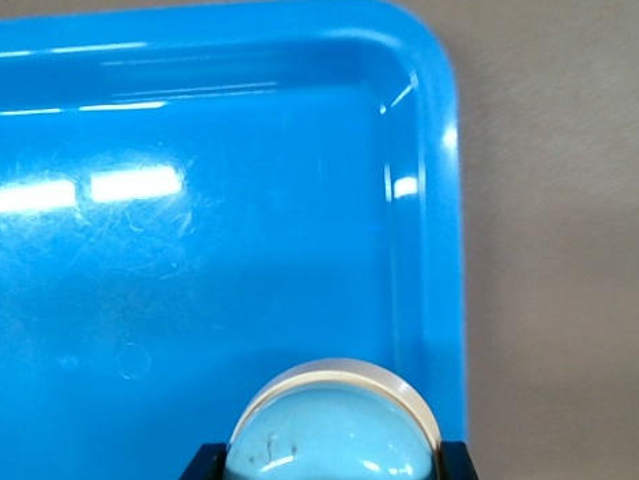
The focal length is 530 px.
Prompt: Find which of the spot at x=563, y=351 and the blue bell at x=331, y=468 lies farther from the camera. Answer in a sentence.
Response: For the spot at x=563, y=351 versus the blue bell at x=331, y=468, the deeper object is the spot at x=563, y=351.

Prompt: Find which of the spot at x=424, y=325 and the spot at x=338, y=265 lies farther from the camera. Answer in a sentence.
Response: For the spot at x=424, y=325 versus the spot at x=338, y=265, the deeper object is the spot at x=338, y=265.

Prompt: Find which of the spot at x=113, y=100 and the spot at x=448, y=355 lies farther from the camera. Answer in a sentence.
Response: For the spot at x=113, y=100 versus the spot at x=448, y=355, the deeper object is the spot at x=113, y=100.

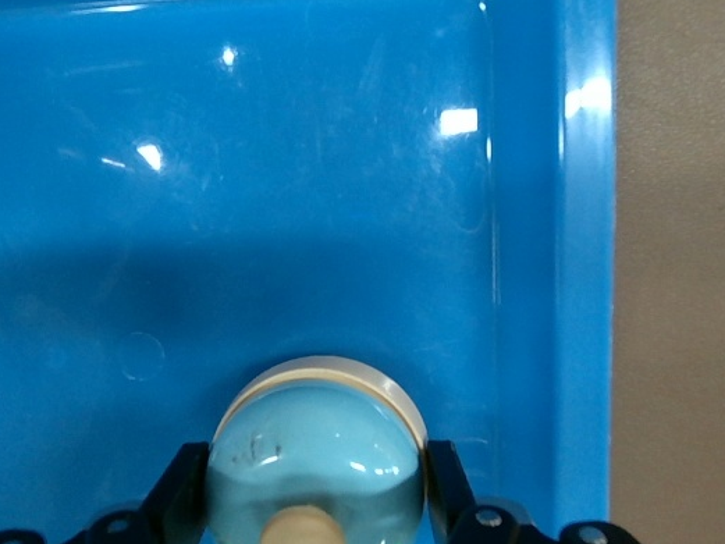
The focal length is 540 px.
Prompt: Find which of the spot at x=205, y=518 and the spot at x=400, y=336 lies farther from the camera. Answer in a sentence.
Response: For the spot at x=205, y=518 versus the spot at x=400, y=336, the deeper object is the spot at x=400, y=336.

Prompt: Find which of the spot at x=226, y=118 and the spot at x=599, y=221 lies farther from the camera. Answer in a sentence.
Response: For the spot at x=226, y=118 versus the spot at x=599, y=221, the deeper object is the spot at x=226, y=118.

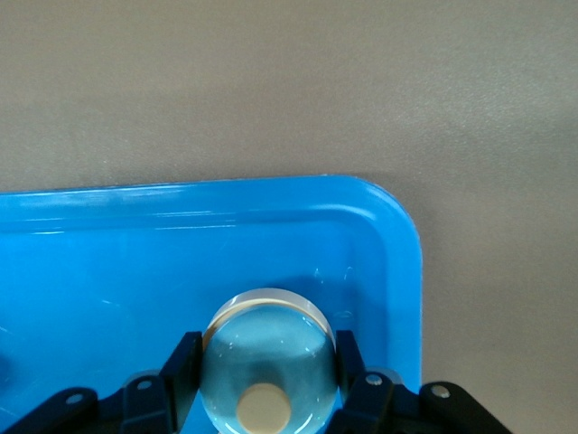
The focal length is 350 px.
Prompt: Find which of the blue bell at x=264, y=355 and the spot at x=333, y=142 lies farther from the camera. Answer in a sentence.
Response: For the blue bell at x=264, y=355 versus the spot at x=333, y=142, the deeper object is the spot at x=333, y=142.

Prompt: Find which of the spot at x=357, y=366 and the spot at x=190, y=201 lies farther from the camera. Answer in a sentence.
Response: For the spot at x=357, y=366 versus the spot at x=190, y=201, the deeper object is the spot at x=190, y=201.

